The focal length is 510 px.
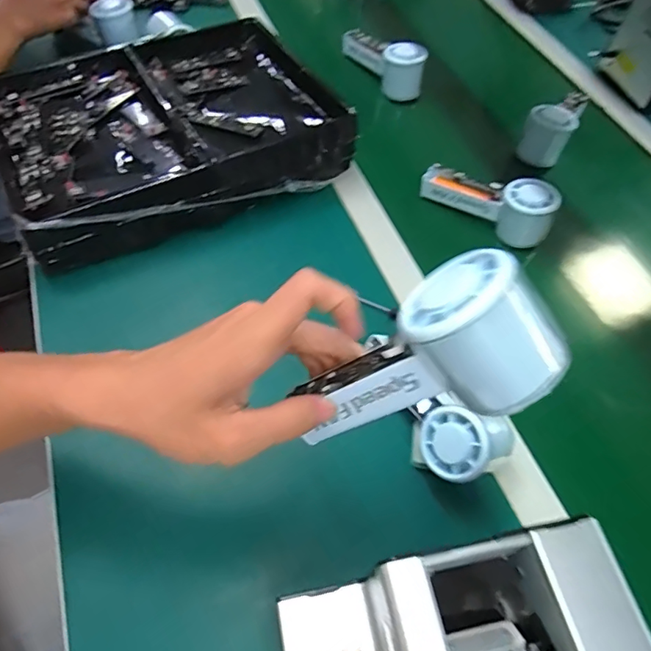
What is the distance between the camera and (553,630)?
267mm

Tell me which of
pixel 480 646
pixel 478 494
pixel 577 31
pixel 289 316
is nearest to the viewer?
pixel 289 316

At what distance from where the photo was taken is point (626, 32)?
766 mm

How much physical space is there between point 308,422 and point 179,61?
23.90 inches

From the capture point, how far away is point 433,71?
0.729m

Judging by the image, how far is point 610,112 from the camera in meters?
0.784

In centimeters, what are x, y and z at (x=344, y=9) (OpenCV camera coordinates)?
(3.8, -61.4, 99.3)

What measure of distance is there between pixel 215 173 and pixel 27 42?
0.418 metres

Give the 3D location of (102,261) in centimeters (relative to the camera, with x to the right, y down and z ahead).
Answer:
(-23.5, -6.8, 53.8)

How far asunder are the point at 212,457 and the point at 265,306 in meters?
0.078

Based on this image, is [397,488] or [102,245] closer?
[397,488]

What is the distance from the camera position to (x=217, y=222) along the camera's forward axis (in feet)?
1.895

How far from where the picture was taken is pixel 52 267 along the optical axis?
513mm

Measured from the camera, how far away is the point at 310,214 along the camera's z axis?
62.5 cm

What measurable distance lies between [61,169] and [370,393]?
45.4 cm

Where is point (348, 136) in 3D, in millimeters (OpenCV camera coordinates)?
(27, -220, 593)

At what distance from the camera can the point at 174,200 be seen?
52.9cm

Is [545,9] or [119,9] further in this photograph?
[545,9]

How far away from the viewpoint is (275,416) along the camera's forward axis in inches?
10.13

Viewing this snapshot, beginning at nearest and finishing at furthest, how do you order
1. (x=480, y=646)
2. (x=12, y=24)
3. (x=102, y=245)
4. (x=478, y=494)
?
(x=480, y=646)
(x=478, y=494)
(x=102, y=245)
(x=12, y=24)

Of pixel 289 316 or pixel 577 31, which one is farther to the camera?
pixel 577 31

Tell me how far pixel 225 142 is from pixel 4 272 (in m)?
0.564

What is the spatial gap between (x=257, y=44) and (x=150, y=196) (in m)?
0.347
